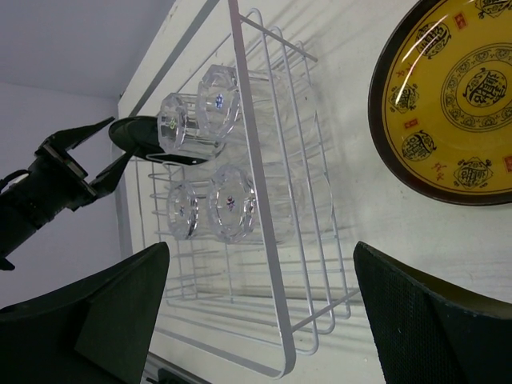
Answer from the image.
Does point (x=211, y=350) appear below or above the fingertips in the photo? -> Point (x=211, y=350) appears below the fingertips in the photo.
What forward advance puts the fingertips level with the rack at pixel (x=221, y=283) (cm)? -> 12.9 cm in the pointing direction.
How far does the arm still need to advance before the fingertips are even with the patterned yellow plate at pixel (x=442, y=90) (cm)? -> Close to 11.8 cm.
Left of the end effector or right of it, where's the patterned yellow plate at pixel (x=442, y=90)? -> It's right for the patterned yellow plate at pixel (x=442, y=90).
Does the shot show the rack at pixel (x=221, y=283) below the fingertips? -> Yes.
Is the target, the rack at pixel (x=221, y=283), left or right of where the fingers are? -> Left for the rack at pixel (x=221, y=283).
